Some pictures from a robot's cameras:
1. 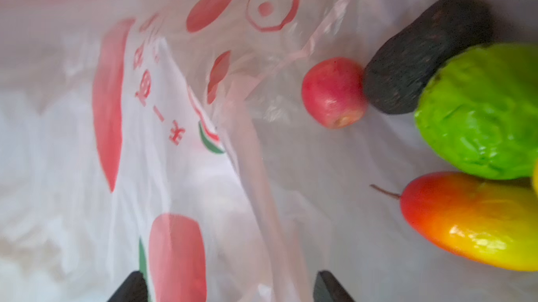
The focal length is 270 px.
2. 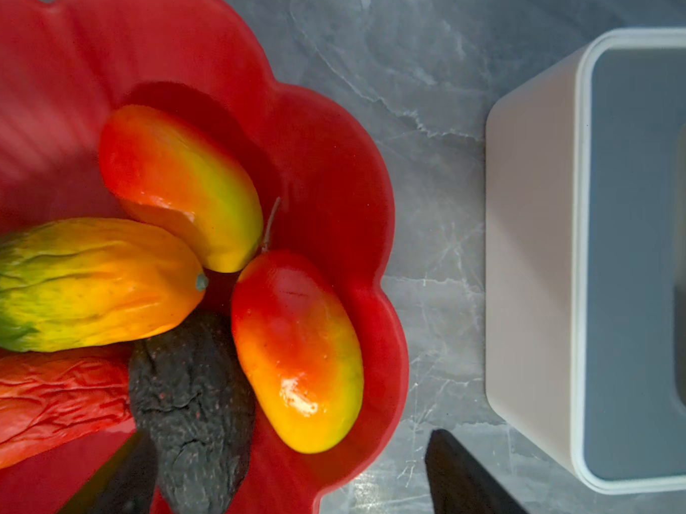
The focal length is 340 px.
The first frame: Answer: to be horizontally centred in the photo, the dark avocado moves left.
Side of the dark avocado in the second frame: left.
